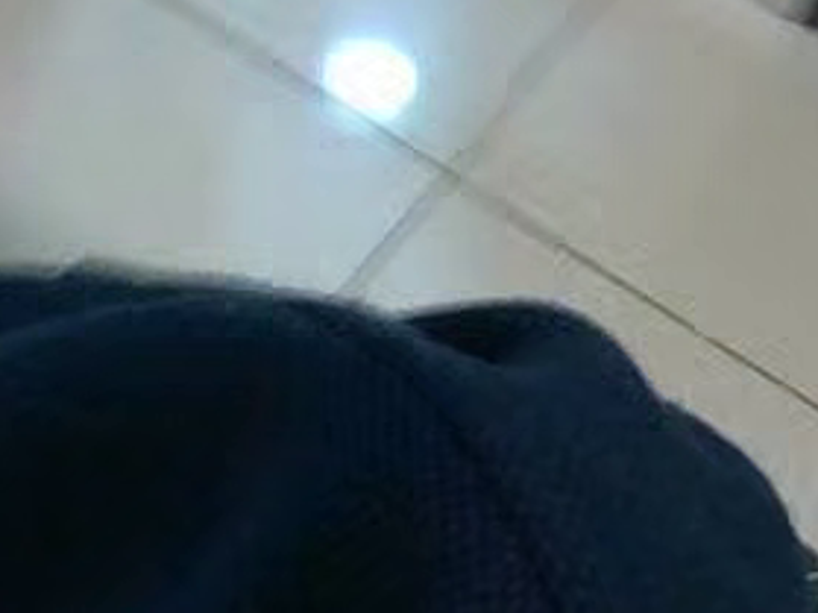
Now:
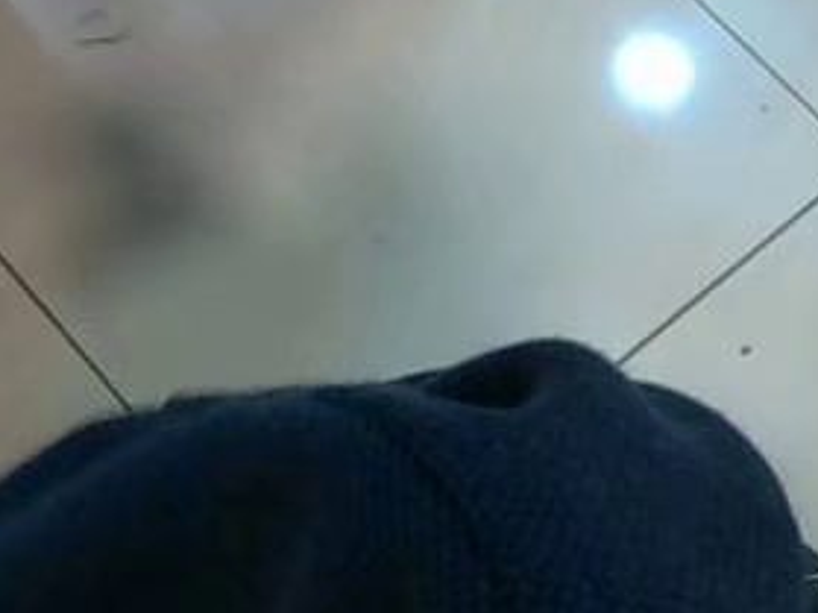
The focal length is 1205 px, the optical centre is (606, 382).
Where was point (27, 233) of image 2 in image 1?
out of view
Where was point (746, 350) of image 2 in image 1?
hidden
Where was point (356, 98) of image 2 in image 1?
out of view
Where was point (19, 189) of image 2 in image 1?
out of view
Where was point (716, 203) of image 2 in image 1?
[297, 252]
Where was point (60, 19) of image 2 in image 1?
out of view
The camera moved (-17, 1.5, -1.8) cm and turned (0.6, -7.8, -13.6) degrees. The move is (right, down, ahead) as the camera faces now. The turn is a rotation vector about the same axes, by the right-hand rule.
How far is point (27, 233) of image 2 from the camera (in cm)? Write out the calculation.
Match in image 1: out of view, so can't triangulate
Depth ≈ 83.1 cm
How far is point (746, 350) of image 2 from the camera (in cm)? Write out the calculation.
Match in image 1: hidden, so can't triangulate
Depth ≈ 91.7 cm
